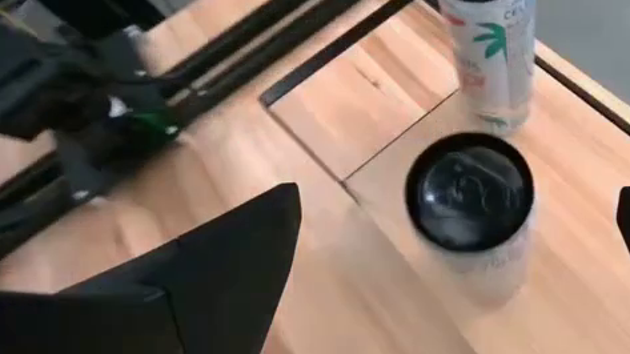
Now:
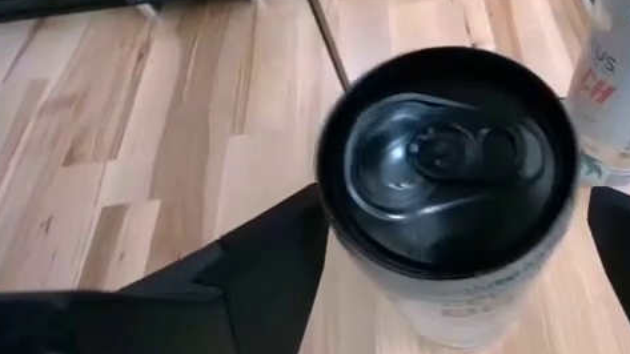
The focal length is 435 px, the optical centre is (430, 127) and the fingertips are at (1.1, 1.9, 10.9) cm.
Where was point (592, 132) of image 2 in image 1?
[487, 104]
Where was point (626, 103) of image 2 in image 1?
[495, 81]
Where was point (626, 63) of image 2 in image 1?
[483, 62]
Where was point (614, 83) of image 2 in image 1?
[483, 74]
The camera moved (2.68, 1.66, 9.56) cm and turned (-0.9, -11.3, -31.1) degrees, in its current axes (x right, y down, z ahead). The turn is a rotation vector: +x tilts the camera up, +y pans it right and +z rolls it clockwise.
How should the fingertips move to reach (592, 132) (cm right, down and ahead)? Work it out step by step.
Match in image 1: (487, 104)
Lens distortion: small
Corrected for the turn = (487, 104) rotated by (0.9, 11.3, 31.1) degrees = (579, 154)
Disparity in y = 154 - 132 = 22 px
Pixels from centre = 154 - 127 = 27 px
Depth = (focal length * move down - pixels from centre * move ahead) / disparity = (435 * 1.66 - 27 * 9.56) / 22 = (722.1 - 258.12) / 22 = 463.98 / 22 = 21.1 cm
Right of the camera = (x - centre x) * depth / focal length = (592 - 430) * 21.1 / 435 = 7.9 cm
Down from the camera = (y - centre y) * depth / focal length = (132 - 127) * 21.1 / 435 = 0.2 cm
Offset = (right, down, depth) - fingertips = (7.9, 0.2, 21.1) - (1.1, 1.9, 10.9) = (6.8, -1.7, 10.2) cm
Between the fingers? no
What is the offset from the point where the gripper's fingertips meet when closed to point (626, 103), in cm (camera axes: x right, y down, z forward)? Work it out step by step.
Match in image 1: (495, 81)
Lens distortion: small
Corrected for the turn = (495, 81) rotated by (0.9, 11.3, 31.1) degrees = (600, 138)
Disparity in y = 138 - 103 = 35 px
Pixels from centre = 138 - 127 = 11 px
Depth = (focal length * move down - pixels from centre * move ahead) / disparity = (435 * 1.66 - 11 * 9.56) / 35 = (722.1 - 105.16) / 35 = 616.94 / 35 = 17.6 cm
Right of the camera = (x - centre x) * depth / focal length = (626 - 430) * 17.6 / 435 = 7.9 cm
Down from the camera = (y - centre y) * depth / focal length = (103 - 127) * 17.6 / 435 = -1.0 cm
Offset = (right, down, depth) - fingertips = (7.9, -1.0, 17.6) - (1.1, 1.9, 10.9) = (6.8, -2.9, 6.7) cm
Between the fingers? no
